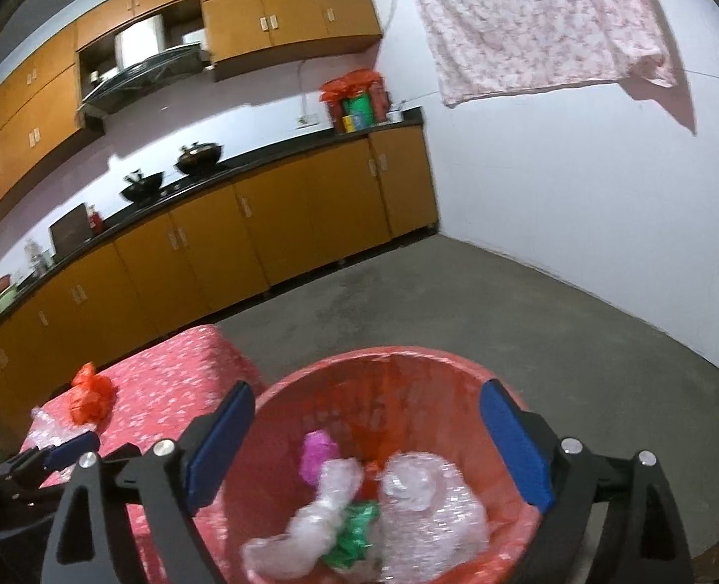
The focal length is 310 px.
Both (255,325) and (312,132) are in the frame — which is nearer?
(255,325)

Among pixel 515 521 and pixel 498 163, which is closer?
pixel 515 521

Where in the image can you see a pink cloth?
(534, 34)

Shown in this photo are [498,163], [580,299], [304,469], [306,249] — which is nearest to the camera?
[304,469]

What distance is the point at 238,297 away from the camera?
165.7cm

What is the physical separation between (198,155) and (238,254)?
2.083 feet

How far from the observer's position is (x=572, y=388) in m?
0.699

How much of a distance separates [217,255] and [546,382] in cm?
160.2

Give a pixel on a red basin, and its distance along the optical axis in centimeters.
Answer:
[410,362], 31.2 centimeters

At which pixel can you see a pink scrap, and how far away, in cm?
(317, 451), 29.2 cm

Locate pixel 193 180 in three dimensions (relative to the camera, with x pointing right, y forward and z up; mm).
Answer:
(-998, 1552, 678)

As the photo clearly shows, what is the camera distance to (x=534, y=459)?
0.065 m

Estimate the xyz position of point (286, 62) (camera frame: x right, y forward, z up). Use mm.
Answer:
(-537, 1694, 1652)

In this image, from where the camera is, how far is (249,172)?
1435 millimetres

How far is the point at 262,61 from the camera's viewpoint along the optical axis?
4.986 feet

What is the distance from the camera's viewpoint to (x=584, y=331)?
866mm

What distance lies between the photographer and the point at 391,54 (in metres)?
1.571

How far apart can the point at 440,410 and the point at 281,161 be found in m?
1.512

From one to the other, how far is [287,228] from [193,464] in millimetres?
1648

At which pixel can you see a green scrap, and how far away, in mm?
(352, 531), 214 mm

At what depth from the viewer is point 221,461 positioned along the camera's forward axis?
0.076 meters
